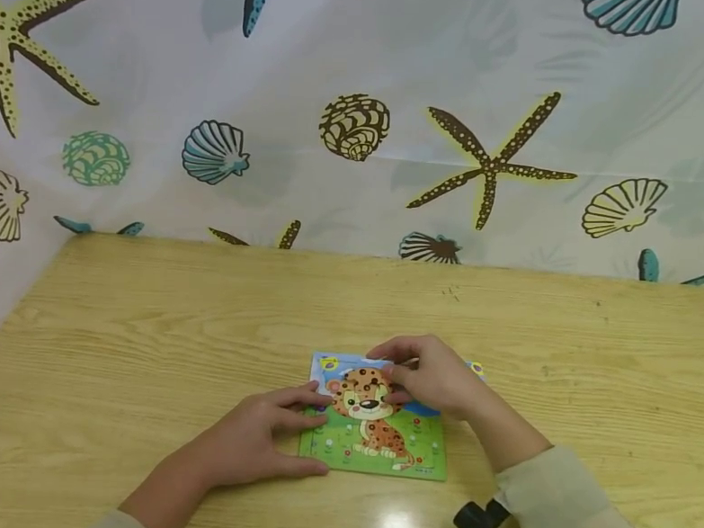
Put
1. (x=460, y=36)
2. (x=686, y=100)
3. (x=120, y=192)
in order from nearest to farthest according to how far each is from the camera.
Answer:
1. (x=460, y=36)
2. (x=686, y=100)
3. (x=120, y=192)

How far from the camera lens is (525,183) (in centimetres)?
61.0

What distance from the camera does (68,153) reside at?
57.7 centimetres

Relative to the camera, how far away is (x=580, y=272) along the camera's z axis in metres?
0.732

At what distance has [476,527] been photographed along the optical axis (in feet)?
1.349

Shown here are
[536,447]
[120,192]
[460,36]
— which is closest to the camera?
[536,447]

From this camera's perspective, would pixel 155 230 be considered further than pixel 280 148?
Yes

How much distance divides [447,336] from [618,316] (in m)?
0.250

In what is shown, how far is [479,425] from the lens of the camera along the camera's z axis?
446mm

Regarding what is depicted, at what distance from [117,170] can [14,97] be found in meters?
0.156

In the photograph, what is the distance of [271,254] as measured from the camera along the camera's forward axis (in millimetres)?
721

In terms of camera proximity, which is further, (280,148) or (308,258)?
(308,258)

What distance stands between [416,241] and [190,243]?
34.2cm

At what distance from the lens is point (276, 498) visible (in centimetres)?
45.7

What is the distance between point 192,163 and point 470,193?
1.175 feet

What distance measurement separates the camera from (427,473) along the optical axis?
489 mm

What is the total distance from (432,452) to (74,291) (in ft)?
1.653

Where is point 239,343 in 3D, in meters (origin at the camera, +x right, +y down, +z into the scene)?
(-0.139, 0.108, 0.583)

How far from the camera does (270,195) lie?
2.118 feet

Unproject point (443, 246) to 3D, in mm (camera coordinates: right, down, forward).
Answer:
(131, -28, 701)

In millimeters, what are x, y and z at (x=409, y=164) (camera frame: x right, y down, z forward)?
(72, -139, 602)

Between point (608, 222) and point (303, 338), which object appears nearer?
point (303, 338)

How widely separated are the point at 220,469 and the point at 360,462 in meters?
0.142
